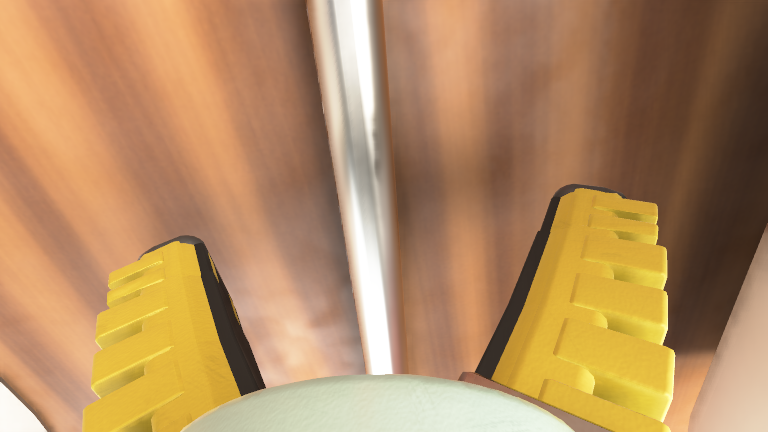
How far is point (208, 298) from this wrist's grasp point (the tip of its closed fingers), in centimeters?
4.8

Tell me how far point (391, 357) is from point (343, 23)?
13.9 centimetres

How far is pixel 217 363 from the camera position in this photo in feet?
0.239

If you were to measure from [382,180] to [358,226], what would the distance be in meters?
0.020

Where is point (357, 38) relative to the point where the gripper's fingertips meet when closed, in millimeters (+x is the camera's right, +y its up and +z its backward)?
(-6, 63, 9)

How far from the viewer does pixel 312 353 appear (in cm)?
20.6

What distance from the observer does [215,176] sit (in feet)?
0.497

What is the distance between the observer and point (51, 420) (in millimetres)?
227

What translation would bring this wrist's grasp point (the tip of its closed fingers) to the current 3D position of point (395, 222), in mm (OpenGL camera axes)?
(6, 11, -27)

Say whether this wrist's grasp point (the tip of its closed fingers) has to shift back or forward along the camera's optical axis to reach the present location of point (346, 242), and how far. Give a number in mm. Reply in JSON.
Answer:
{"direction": "forward", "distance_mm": 31}

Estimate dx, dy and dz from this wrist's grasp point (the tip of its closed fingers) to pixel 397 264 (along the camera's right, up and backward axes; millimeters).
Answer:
(7, -6, -37)

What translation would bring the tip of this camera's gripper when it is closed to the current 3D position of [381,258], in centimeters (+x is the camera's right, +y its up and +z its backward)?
(0.1, -0.3, -3.1)

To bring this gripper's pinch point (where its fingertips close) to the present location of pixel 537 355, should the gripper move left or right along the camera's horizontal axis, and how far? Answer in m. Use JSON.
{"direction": "right", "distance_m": 0.026}

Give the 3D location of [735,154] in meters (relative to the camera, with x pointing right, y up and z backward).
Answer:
(0.141, 0.025, -0.156)

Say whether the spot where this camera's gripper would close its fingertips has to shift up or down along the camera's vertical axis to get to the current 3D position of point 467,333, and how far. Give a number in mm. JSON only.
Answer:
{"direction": "down", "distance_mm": 48}

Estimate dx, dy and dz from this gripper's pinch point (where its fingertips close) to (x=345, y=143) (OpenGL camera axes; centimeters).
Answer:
(-1.1, 3.6, -0.7)

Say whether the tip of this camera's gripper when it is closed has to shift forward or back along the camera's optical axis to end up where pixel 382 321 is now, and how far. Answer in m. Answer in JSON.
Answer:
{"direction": "forward", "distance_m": 0.048}

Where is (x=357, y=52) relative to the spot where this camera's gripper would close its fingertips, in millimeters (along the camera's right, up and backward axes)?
(-6, 60, 8)

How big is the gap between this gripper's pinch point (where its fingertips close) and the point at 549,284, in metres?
0.054
